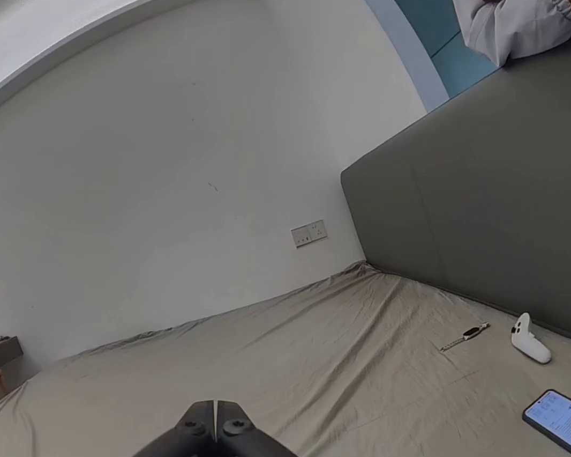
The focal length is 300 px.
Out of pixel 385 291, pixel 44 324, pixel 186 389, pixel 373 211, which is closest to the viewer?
pixel 186 389

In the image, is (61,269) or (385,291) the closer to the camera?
(385,291)

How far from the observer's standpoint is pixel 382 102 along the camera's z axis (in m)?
1.359

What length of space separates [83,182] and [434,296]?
5.806 ft

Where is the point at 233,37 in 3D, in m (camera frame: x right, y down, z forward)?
(-0.244, -1.131, 1.573)

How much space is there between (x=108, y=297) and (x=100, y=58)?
1490mm

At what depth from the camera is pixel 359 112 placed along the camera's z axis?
162.2cm

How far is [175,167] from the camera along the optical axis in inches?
59.89

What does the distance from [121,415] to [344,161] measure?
151.4 cm

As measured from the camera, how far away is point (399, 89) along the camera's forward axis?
133.8 cm

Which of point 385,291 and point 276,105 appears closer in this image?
point 385,291

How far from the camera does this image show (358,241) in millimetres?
1609

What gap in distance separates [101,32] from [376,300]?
6.840 feet

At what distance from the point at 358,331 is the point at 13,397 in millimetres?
1563

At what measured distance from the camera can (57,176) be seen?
1437 millimetres

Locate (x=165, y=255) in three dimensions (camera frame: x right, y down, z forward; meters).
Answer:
(-0.629, 0.135, 1.506)

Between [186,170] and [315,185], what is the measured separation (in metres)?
0.676

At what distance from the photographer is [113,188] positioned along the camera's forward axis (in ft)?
4.850

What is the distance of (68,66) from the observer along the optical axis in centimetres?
145.6

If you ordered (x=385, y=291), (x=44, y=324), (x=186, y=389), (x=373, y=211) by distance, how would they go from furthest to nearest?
1. (x=44, y=324)
2. (x=373, y=211)
3. (x=385, y=291)
4. (x=186, y=389)

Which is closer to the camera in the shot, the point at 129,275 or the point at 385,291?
the point at 385,291

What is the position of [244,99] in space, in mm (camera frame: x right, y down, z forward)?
(-196, -706, 1570)

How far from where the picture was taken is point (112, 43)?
58.76 inches
